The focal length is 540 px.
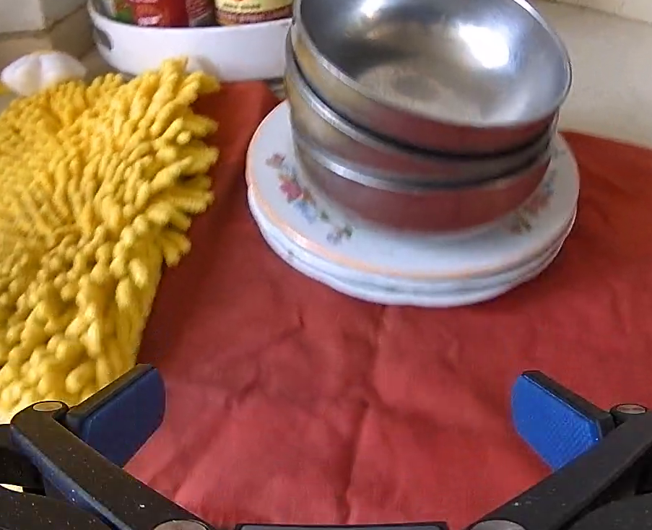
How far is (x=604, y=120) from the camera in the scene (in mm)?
373

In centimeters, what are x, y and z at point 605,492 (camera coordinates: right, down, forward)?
(4.2, 3.5, 6.9)

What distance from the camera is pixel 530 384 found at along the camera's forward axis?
0.126 m

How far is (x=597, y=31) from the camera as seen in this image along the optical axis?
19.04 inches

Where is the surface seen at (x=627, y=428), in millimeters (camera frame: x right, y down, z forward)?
(54, 30, 84)

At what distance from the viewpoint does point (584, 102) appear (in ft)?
1.277

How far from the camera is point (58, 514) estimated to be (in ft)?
0.203

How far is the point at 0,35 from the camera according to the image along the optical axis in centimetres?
45.2

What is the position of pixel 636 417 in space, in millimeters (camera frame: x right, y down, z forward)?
(58, 29, 87)

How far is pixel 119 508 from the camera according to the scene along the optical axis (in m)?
0.067

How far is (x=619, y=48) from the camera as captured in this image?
1.507ft

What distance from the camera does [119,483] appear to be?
2.89 inches

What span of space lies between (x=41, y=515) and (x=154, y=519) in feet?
0.053
